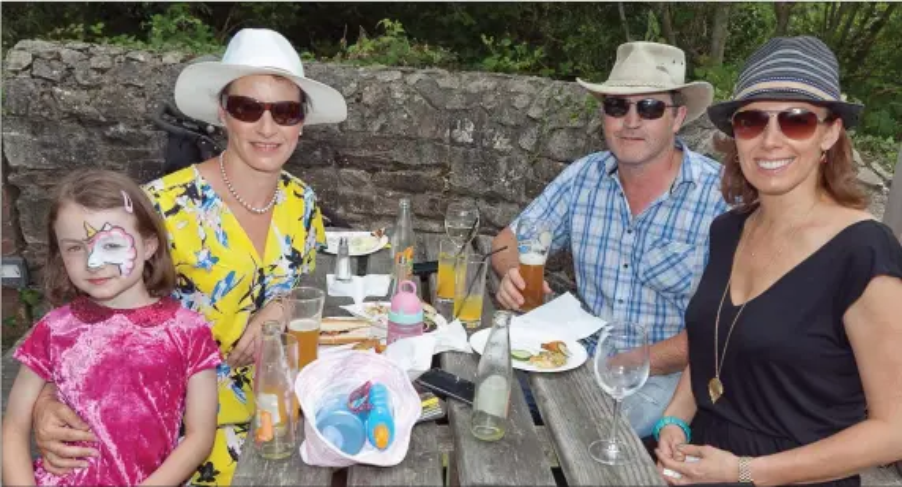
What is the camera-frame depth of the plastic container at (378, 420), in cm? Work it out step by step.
Opposite edges: (377, 382), (381, 450)
Physical span across the line of sight ≈ 15.5 cm
Span in pixels = √((381 - 377)² + (450 - 382)²) = 68 px
Focal length ≈ 740 px
Distance from the camera = focal length × physical span / span in pixels = 740 × 15.5 / 68 = 168.7 cm
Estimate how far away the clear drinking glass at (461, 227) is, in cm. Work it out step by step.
Opposite edges: (461, 200), (461, 247)
Physical span across the line of sight ≈ 19.8 cm
Span in pixels = 247 - 200 = 47 px
Distance from the camera = focal length × physical span / span in pixels = 740 × 19.8 / 47 = 311.7 cm
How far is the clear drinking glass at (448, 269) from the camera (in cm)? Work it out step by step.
Opposite edges: (451, 239), (442, 299)
Physical span across the line of sight ≈ 22.1 cm
Span in pixels = √((451 - 442)² + (299 - 239)²) = 61 px
Distance from the camera = focal length × physical span / span in pixels = 740 × 22.1 / 61 = 268.1 cm
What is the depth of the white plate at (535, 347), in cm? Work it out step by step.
Opposite edges: (469, 337), (585, 362)
Physical span across the line of sight ≈ 37.0 cm
Span in pixels = √((585 - 469)² + (362 - 337)²) = 119 px
Distance from the camera = focal length × physical span / span in pixels = 740 × 37.0 / 119 = 230.1 cm
